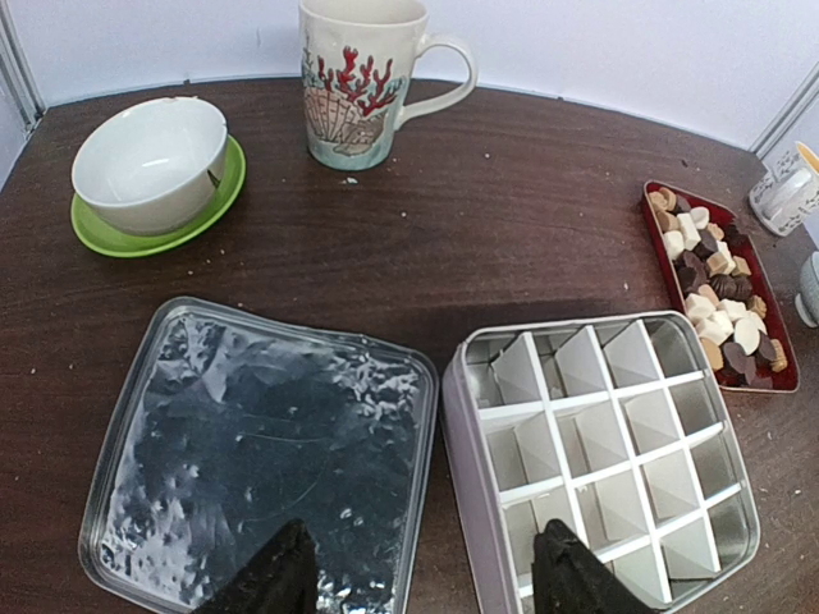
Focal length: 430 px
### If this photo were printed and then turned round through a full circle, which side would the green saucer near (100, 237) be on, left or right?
left

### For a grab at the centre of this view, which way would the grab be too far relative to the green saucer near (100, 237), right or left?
right

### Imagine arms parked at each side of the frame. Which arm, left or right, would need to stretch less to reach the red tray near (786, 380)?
right

